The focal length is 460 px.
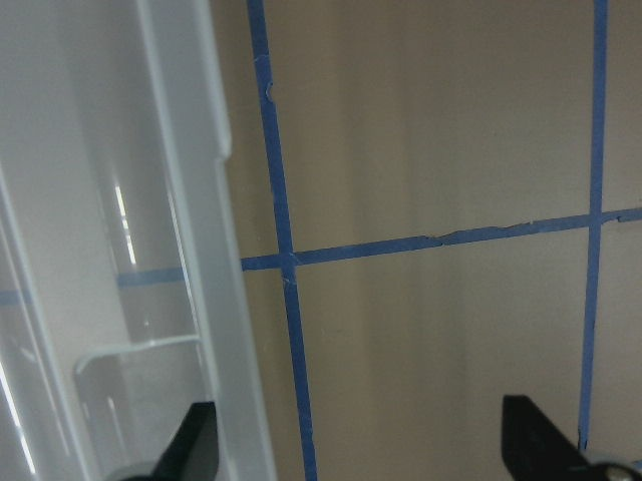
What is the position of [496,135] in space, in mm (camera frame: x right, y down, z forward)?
(120, -72, 330)

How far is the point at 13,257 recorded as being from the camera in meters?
0.30

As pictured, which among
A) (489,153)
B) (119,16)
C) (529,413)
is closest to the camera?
(529,413)

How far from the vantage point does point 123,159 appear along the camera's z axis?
300 millimetres

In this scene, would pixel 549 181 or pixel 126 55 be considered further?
pixel 549 181

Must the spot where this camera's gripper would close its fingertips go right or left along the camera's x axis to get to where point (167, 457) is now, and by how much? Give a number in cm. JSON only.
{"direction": "left", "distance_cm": 5.0}

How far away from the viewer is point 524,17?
0.31m

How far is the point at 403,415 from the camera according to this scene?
0.37 metres

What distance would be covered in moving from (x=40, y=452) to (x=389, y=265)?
0.955 ft

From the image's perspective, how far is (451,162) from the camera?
13.00 inches

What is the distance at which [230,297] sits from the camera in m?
0.33

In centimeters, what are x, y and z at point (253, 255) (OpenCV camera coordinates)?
(-5.2, 1.2, 32.6)

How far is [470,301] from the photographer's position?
358mm

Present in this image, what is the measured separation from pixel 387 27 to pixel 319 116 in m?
0.07

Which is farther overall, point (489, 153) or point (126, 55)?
point (489, 153)

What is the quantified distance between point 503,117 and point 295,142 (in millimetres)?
148

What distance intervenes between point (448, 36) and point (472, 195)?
11.1cm

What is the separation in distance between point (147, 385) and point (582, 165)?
359mm

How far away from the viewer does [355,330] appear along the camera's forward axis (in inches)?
13.80

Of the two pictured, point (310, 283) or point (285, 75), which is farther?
point (310, 283)

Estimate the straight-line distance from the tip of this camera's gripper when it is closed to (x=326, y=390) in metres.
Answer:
0.21

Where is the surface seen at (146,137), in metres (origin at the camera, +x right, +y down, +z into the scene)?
(-0.116, -0.064, 0.298)

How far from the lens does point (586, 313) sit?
14.75 inches

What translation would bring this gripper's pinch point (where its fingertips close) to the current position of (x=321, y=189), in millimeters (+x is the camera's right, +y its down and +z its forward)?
(-15, -93, 163)

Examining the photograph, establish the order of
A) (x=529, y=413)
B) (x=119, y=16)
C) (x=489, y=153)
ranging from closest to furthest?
(x=529, y=413) → (x=119, y=16) → (x=489, y=153)

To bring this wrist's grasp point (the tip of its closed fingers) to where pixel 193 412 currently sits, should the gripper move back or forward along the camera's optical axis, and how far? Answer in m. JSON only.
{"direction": "back", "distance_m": 0.024}

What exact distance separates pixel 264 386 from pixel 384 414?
10.0cm
